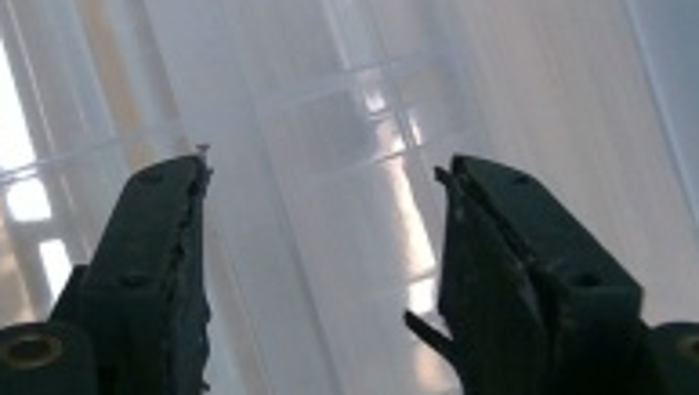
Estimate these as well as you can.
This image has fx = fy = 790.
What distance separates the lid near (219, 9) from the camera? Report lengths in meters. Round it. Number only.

0.32

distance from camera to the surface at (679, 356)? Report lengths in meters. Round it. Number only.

0.07

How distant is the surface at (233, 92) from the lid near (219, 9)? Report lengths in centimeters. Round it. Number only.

4

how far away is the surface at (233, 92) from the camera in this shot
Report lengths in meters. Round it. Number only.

0.32

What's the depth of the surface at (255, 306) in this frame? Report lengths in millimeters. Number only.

316

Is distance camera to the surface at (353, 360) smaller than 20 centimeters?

no

